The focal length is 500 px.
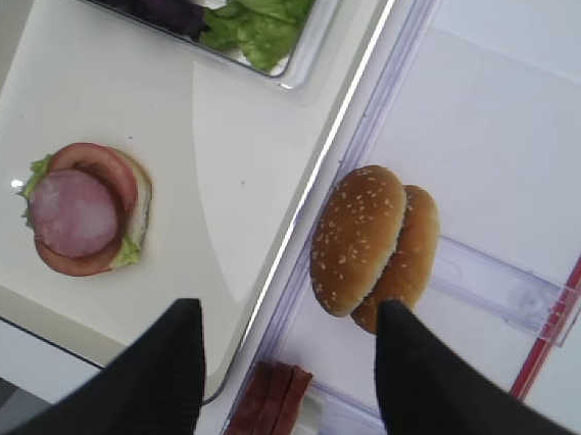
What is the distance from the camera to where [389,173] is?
27.7cm

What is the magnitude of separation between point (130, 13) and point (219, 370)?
9.79 inches

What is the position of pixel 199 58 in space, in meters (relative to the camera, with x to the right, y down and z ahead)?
(-0.064, -0.111, 0.347)

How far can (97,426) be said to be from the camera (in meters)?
0.070

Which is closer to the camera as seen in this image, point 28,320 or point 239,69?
point 239,69

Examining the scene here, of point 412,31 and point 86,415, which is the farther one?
point 412,31

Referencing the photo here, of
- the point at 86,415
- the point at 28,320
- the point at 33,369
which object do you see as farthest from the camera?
the point at 33,369

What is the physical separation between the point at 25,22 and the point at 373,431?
15.19 inches

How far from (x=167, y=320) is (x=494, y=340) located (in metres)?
0.292

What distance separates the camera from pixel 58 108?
366 millimetres

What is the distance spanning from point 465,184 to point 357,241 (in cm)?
11.8

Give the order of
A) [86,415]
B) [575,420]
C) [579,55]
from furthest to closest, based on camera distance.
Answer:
[575,420] → [579,55] → [86,415]

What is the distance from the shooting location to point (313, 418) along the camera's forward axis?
328 mm

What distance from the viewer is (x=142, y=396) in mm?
79

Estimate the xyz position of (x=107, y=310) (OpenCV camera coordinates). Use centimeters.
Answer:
(-13.6, 7.0, 37.6)

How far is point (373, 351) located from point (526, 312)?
10.5 centimetres

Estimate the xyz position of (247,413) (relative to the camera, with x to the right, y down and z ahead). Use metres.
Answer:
(-0.026, 0.118, 0.307)

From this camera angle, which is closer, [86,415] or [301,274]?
[86,415]

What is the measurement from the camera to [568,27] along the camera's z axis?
313mm

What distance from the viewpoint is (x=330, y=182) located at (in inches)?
13.44

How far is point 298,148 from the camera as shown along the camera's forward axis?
0.343 metres

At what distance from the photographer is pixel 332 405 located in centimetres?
36.0

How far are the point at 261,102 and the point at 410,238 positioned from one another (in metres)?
0.148
